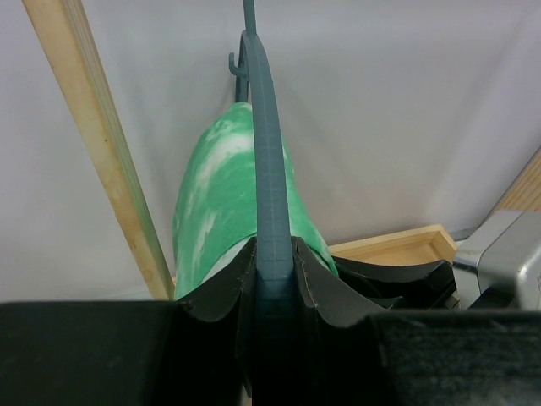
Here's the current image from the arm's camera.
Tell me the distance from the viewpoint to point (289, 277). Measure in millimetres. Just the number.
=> 106
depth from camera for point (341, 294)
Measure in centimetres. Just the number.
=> 8.1
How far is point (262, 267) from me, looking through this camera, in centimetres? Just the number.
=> 10.5
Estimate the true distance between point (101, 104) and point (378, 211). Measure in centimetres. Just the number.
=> 53.8
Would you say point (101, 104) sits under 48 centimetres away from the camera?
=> yes
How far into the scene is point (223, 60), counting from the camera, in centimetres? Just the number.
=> 36.6
